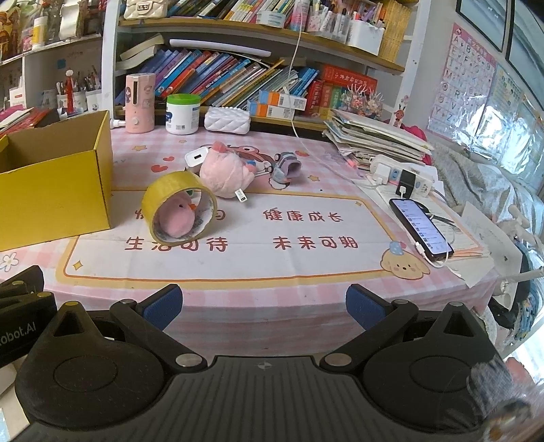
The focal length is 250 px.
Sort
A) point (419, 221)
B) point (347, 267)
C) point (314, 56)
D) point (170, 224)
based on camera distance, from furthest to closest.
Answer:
1. point (314, 56)
2. point (419, 221)
3. point (347, 267)
4. point (170, 224)

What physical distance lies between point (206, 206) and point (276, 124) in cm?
55.4

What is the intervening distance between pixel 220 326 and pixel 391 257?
287mm

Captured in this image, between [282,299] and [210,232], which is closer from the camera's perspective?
[282,299]

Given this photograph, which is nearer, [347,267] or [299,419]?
[299,419]

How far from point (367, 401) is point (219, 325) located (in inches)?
10.07

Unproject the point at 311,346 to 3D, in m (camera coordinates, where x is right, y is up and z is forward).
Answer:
(0.069, -0.173, 0.332)

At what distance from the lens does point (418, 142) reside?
61.1 centimetres

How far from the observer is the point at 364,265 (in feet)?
1.157

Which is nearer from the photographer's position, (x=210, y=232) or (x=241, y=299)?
(x=241, y=299)

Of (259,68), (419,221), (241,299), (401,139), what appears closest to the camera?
(241,299)

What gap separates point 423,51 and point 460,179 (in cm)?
68.8

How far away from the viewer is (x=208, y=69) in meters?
0.684

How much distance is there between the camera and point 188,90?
0.714m

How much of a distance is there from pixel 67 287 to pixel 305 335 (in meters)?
0.307

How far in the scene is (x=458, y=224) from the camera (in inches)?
19.40

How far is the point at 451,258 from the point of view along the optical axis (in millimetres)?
388

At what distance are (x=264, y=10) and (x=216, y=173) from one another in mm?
555

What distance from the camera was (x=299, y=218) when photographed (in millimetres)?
415

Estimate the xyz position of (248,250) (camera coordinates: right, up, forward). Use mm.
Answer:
(-21, -33, 338)

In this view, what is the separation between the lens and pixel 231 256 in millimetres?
323

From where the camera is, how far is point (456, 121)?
1103 millimetres

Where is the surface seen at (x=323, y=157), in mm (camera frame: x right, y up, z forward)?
(164, 188, 670)
